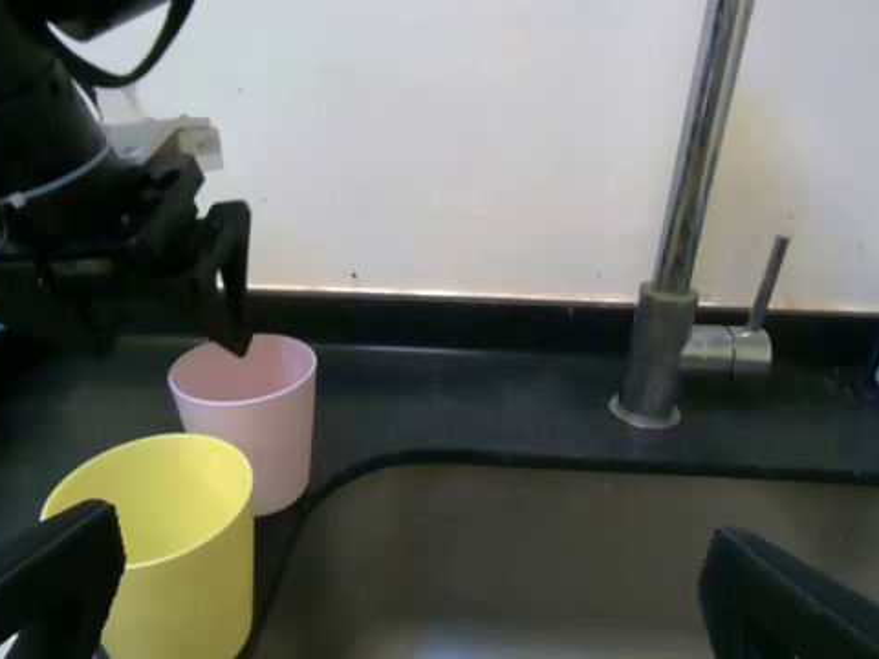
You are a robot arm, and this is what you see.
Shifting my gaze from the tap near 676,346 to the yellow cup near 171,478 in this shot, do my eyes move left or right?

Left

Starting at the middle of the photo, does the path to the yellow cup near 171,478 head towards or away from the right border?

Away from

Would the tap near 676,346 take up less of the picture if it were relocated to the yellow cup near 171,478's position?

No

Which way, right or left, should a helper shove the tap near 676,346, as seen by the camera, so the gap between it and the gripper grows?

Right

